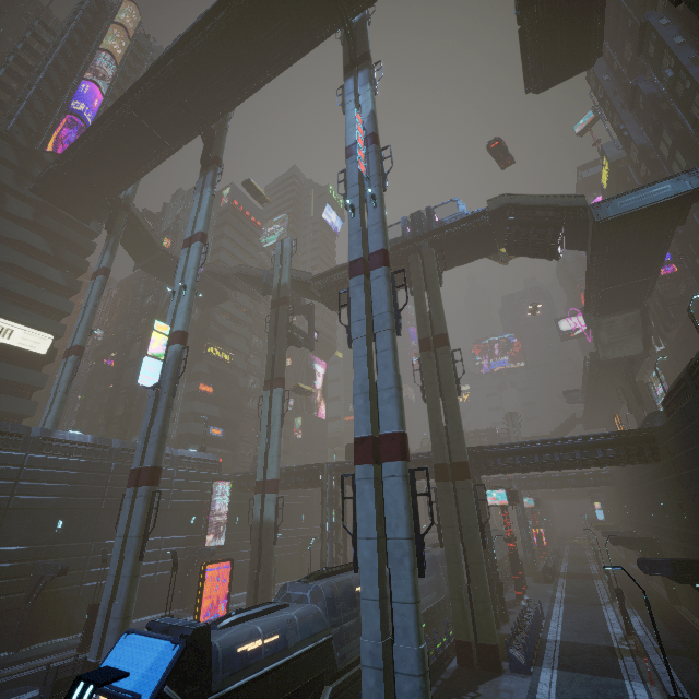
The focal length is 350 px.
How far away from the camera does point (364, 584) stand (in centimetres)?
1207

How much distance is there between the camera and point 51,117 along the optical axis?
136 ft

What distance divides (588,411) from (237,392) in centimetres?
6272

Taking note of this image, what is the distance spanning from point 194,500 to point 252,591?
13.3 metres

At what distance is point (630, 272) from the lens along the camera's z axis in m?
31.0

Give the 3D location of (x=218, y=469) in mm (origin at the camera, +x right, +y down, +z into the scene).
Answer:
(-14844, 13602, 39750)

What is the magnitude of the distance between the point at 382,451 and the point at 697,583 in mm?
17813

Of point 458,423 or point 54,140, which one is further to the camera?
point 54,140

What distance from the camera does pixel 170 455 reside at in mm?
35219

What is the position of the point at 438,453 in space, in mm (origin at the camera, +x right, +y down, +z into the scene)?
(5766, 6757, 22641)

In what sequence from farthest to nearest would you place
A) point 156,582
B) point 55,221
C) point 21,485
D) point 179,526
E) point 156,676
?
point 55,221
point 179,526
point 156,582
point 21,485
point 156,676

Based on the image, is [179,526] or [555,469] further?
[179,526]

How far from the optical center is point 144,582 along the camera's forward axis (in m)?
30.0

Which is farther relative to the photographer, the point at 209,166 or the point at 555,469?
the point at 209,166

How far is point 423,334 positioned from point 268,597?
22.4 meters

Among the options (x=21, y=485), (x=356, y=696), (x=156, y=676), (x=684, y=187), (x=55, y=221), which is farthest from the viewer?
(x=55, y=221)

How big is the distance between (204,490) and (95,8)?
68.9m

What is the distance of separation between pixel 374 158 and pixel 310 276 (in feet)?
61.6

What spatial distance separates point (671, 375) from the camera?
53.8m

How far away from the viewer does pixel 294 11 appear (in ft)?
85.0

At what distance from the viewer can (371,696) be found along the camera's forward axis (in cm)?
1074

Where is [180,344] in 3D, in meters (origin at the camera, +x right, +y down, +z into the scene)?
(-11.50, -0.33, 23.81)

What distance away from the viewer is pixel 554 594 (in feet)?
110
